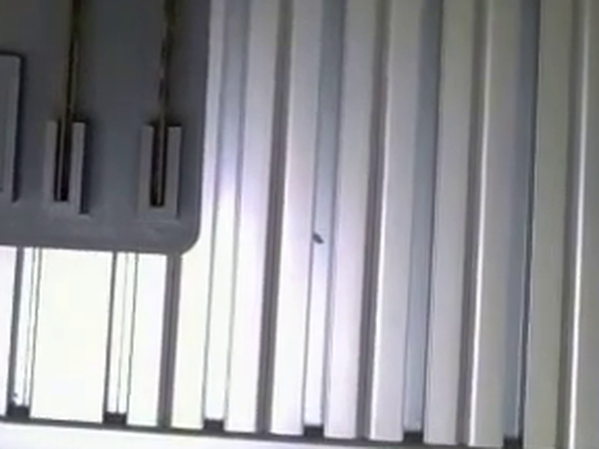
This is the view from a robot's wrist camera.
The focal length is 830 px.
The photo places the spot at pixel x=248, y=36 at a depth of 0.330m.
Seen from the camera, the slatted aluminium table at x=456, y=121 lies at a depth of 0.344m.
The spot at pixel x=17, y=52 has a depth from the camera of 0.311m.
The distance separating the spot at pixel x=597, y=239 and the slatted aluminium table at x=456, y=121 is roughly 0.073m.
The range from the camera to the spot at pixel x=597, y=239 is 0.353m.
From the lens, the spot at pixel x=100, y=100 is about 0.317m away.
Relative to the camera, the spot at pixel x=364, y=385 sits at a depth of 0.346m.
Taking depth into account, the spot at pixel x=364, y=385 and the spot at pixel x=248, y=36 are 0.148m apart.
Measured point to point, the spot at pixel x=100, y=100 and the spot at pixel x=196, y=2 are 0.055m apart.
